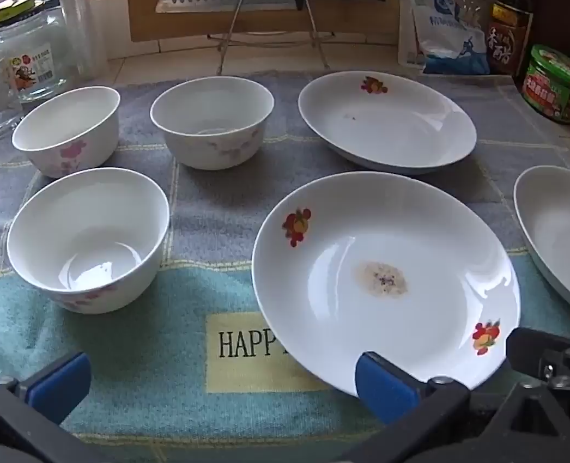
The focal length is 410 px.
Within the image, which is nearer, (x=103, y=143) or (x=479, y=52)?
(x=103, y=143)

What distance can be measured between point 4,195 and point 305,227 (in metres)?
0.298

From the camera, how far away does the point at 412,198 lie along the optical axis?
30.9 centimetres

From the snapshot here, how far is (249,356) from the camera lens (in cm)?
24.1

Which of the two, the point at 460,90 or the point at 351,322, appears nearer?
the point at 351,322

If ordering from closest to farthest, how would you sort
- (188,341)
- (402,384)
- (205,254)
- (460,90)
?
(402,384), (188,341), (205,254), (460,90)

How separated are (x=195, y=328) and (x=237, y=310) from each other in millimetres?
29

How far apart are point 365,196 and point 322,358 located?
0.137 m

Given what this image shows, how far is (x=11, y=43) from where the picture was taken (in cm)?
41.0

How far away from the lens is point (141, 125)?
1.344ft

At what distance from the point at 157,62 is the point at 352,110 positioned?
11.81 inches

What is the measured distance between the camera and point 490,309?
0.820ft

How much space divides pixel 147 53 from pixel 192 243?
1.371ft

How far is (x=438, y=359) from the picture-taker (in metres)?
0.236

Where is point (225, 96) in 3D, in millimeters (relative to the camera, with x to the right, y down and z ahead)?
(-56, -133, 383)

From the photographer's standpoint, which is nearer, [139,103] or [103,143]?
[103,143]

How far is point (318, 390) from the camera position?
0.746 feet

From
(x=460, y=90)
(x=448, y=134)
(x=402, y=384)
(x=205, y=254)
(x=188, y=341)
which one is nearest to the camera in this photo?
(x=402, y=384)

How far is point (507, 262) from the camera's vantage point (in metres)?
0.259

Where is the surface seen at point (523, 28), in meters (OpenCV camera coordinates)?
(0.369, -0.305, 0.478)

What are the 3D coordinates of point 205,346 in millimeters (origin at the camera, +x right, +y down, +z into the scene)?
(-49, 72, 244)

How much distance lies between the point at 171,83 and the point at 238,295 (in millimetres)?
325

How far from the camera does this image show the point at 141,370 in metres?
0.229
